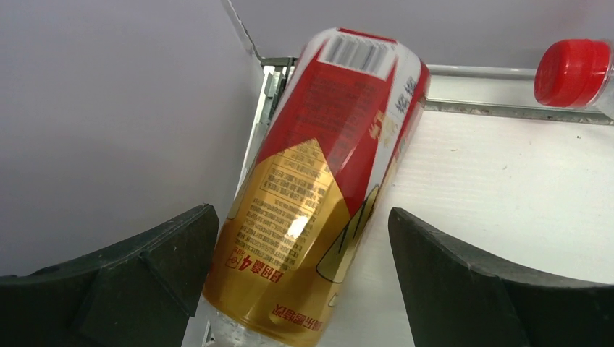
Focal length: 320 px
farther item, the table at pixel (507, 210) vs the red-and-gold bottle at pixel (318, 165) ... the table
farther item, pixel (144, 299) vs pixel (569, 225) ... pixel (569, 225)
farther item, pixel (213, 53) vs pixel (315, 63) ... pixel (213, 53)
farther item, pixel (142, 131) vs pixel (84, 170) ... pixel (142, 131)
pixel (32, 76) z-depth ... 9.7 cm
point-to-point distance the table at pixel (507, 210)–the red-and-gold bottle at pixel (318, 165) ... 11.9 cm
